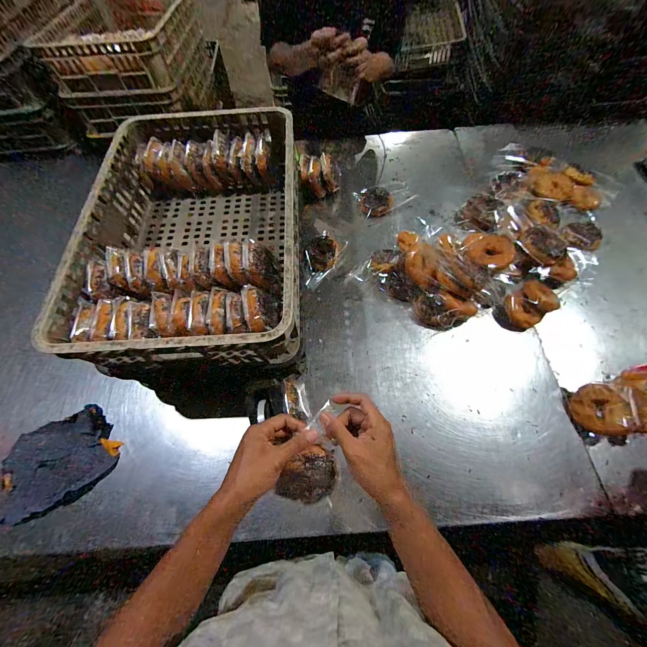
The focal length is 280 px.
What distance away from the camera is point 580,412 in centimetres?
60.2

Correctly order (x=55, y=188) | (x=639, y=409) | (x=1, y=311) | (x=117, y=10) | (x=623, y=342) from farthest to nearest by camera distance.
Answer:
(x=117, y=10) → (x=55, y=188) → (x=1, y=311) → (x=623, y=342) → (x=639, y=409)

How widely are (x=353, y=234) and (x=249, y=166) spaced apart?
34.1 cm

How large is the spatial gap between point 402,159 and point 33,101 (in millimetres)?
1423

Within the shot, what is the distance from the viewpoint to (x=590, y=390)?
0.594 metres

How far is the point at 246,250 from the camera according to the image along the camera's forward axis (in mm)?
540

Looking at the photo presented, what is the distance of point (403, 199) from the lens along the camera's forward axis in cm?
86.7

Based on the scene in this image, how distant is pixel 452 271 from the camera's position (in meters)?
0.650

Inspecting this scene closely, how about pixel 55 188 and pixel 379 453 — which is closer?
pixel 379 453

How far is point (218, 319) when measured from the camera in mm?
493

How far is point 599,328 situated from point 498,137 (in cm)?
75.4

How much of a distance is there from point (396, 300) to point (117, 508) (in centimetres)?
77.9

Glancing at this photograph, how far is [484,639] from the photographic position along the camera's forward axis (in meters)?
0.302

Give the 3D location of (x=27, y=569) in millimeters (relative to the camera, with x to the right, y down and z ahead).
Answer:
(-541, 451, 512)

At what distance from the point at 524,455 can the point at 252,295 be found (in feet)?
2.115

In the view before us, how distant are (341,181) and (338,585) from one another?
0.987 metres

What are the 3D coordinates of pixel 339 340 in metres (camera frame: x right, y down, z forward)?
(0.040, 0.042, 0.711)

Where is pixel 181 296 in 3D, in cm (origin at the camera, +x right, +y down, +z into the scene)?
(-26.5, -5.0, 52.5)

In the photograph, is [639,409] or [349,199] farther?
[349,199]

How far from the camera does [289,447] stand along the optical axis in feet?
1.202

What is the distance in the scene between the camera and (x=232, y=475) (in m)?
0.338

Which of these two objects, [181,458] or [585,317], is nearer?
[181,458]

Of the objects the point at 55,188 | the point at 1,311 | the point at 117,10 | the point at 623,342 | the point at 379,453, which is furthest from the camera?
the point at 117,10
